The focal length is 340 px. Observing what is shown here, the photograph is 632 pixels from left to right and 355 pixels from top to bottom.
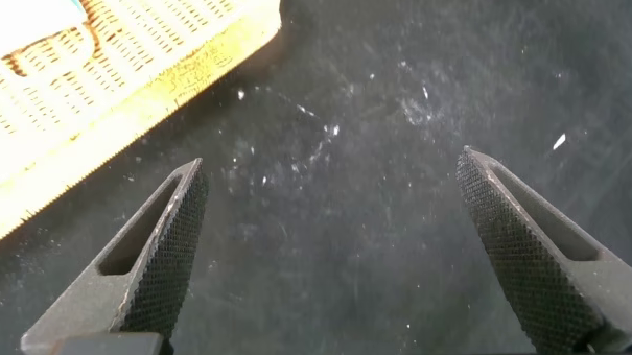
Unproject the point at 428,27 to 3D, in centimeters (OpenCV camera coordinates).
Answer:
(11.6, -15.4, 34.9)

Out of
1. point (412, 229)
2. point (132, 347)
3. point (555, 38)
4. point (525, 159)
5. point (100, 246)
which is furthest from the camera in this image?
point (555, 38)

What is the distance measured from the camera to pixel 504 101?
347 mm

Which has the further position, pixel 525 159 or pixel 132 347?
pixel 525 159

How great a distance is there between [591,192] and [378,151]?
0.22 m

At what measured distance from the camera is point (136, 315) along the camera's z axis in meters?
0.07

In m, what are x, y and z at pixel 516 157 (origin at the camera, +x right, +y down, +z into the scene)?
(0.197, -0.020, 0.336)

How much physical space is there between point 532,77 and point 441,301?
0.25 meters

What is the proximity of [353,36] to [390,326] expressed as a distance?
0.27m

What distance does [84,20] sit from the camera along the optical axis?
270 millimetres

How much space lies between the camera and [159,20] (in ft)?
0.96

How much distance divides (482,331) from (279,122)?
0.26m

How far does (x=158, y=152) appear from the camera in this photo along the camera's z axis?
0.912 feet

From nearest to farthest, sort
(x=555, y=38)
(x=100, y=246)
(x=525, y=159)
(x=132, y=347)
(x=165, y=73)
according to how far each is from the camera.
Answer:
(x=132, y=347)
(x=165, y=73)
(x=100, y=246)
(x=525, y=159)
(x=555, y=38)

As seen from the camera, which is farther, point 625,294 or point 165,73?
point 165,73

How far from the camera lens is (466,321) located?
29.5 centimetres

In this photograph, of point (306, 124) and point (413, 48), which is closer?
point (306, 124)

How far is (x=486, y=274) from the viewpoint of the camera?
0.31 meters

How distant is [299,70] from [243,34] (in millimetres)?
63

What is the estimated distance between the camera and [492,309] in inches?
11.88

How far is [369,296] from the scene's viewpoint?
286mm

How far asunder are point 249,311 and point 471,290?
0.636 feet

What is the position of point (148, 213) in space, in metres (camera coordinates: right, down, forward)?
(-0.047, 0.010, 0.094)
